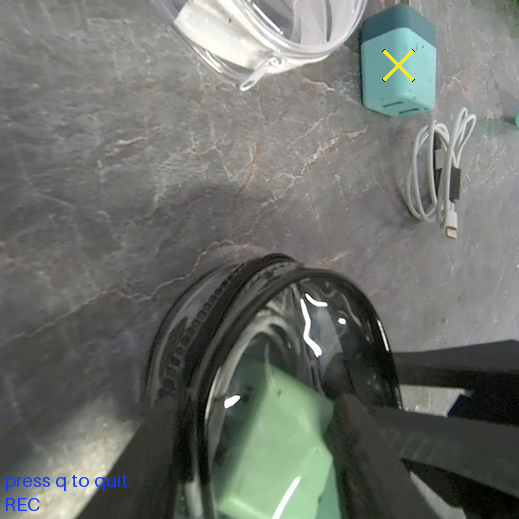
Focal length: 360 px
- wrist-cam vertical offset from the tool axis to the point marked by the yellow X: up 0.068 m
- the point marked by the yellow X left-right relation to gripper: right
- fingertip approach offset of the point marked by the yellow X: 0.133 m
